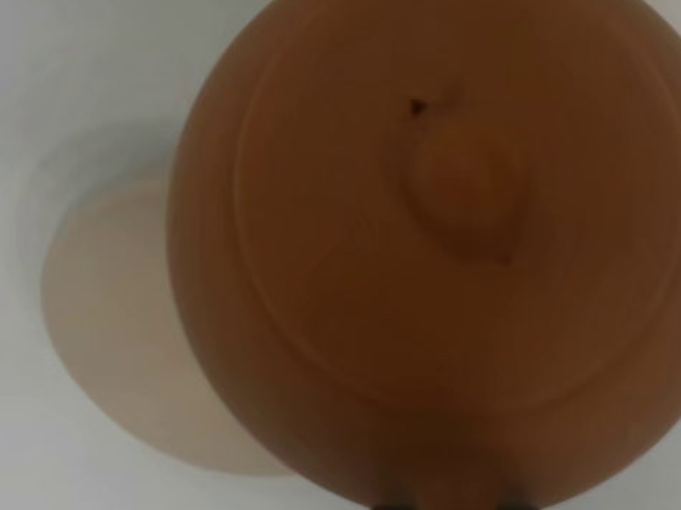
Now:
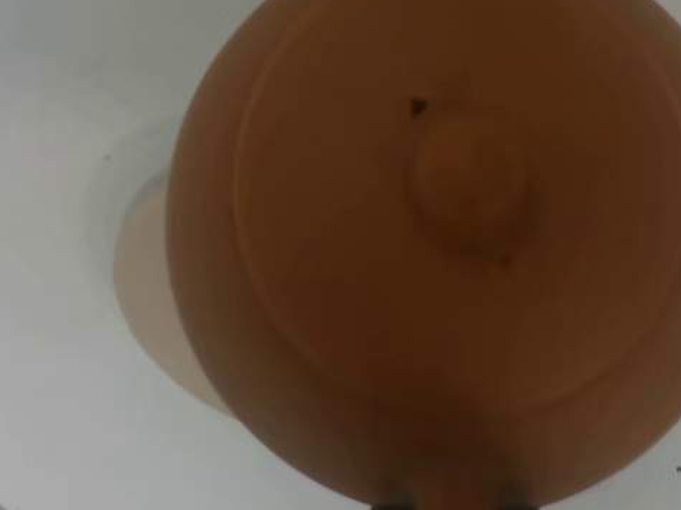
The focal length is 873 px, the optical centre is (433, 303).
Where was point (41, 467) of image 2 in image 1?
out of view
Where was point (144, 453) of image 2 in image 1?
[62, 494]
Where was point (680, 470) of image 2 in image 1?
out of view
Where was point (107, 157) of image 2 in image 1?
[44, 167]
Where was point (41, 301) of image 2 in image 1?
out of view
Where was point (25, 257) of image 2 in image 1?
out of view
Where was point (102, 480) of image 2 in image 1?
out of view
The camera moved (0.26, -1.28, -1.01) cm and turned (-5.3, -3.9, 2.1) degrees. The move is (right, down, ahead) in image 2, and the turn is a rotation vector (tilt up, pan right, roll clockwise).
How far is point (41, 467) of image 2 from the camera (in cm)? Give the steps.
In image 1: out of view, so can't triangulate
Estimated depth: about 30.8 cm
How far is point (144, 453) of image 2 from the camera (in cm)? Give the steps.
In image 1: (62, 494)
Lens distortion: small
With the camera's turn undone = (62, 494) rotated by (5.3, 3.9, -2.1) degrees = (141, 419)
Parallax in y = 419 - 453 = -34 px
Pixels from centre = 419 - 303 = 116 px
Depth = (focal length * move down - pixels from centre * move ahead) / parallax = (873 * (-1.28) - 116 * (-1.01)) / (-34) = (-1117.44 - (-117.16)) / (-34) = -1000.28 / (-34) = 29.4 cm
